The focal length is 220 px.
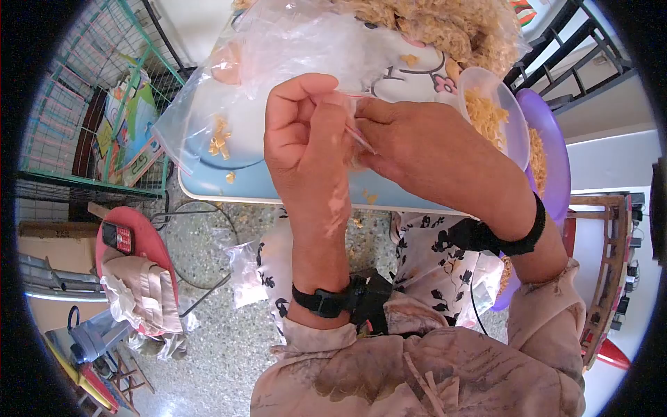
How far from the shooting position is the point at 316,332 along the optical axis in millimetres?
219

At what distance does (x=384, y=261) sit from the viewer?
841mm

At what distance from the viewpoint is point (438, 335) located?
0.25 meters

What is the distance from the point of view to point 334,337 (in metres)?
0.23

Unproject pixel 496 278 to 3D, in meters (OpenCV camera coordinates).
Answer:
(0.473, 0.213, 0.503)

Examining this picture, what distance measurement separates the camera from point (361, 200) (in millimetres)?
288

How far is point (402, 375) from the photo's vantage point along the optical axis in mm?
163

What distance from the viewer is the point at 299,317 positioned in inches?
8.69

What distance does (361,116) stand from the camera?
0.17 meters

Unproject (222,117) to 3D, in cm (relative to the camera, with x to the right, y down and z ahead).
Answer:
(-16.4, -12.6, 24.2)

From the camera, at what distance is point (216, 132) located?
0.779 ft
